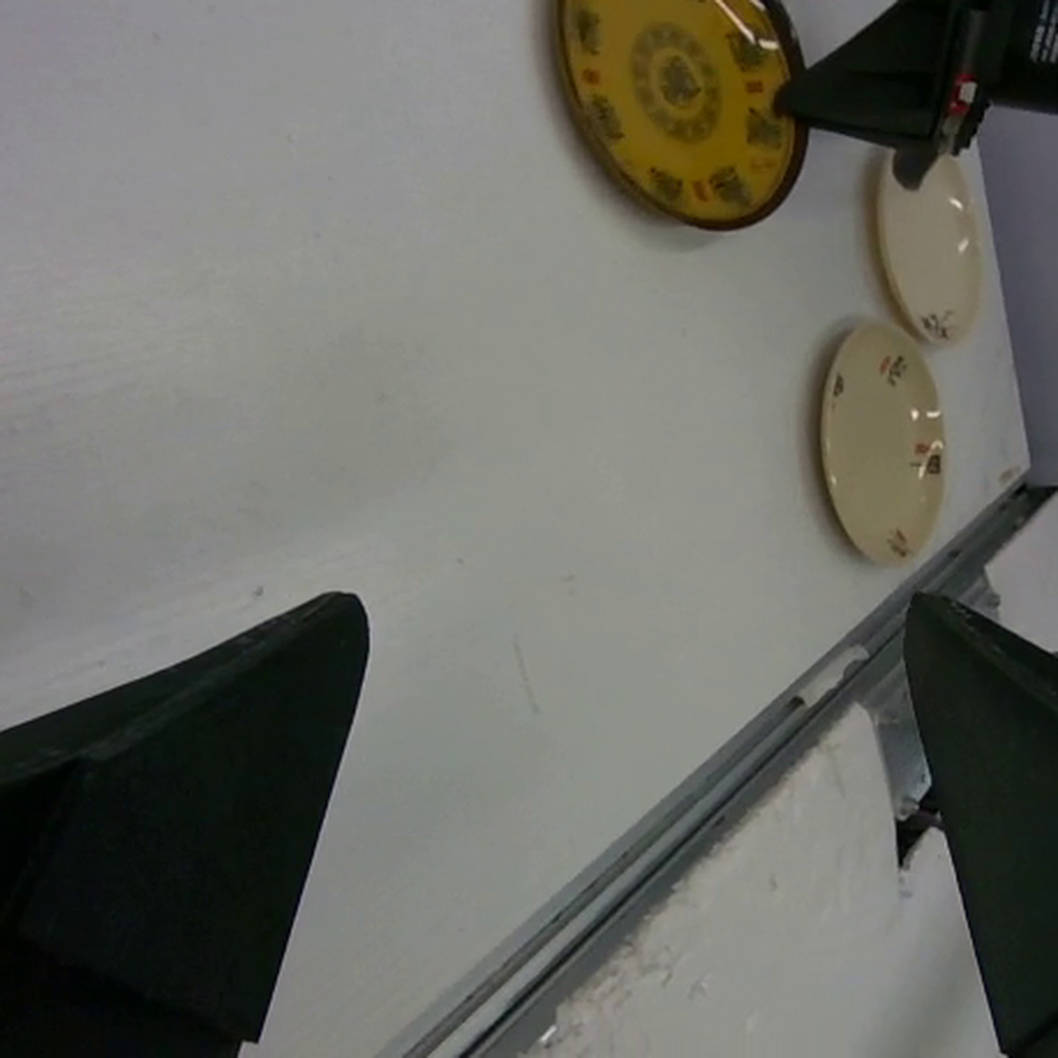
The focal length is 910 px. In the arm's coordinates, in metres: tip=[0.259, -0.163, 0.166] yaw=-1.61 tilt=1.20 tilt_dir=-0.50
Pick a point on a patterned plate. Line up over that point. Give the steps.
Patterned plate: at (680, 84)
Spot straight below the gripper: (213, 613)
Error right in the picture: about 0.189 m
Error up in the picture: about 0.242 m
Picture right, in the arm's axes = (cos(yaw), sin(yaw)) = (cos(-1.61), sin(-1.61)) = (-0.039, -0.999)
Picture up, in the arm's axes = (-sin(yaw), cos(yaw)) = (0.999, -0.039)
Move = error right * picture right + error up * picture up = 0.189 * (-0.039, -0.999) + 0.242 * (0.999, -0.039) = (0.234, -0.198) m
Goal = tip + move = (0.259, -0.163) + (0.234, -0.198) = (0.493, -0.361) m
Length of the move = sqrt(0.234^2 + (-0.198)^2) = 0.307 m
Already lined up (within 0.02 m)? 0.307 >= 0.02, so no
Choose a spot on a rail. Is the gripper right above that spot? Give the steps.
Rail: at (705, 816)
Spot straight below the gripper: (213, 613)
Error right in the picture: about 0.237 m
Error up in the picture: about -0.099 m
Picture right, in the arm's axes = (cos(yaw), sin(yaw)) = (cos(-1.61), sin(-1.61)) = (-0.039, -0.999)
Picture up, in the arm's axes = (-sin(yaw), cos(yaw)) = (0.999, -0.039)
Move = error right * picture right + error up * picture up = 0.237 * (-0.039, -0.999) + (-0.099) * (0.999, -0.039) = (-0.108, -0.233) m
Goal = tip + move = (0.259, -0.163) + (-0.108, -0.233) = (0.151, -0.396) m
Length of the move = sqrt((-0.108)^2 + (-0.233)^2) = 0.257 m
Lined up (within 0.02 m)? 0.257 >= 0.02, so no
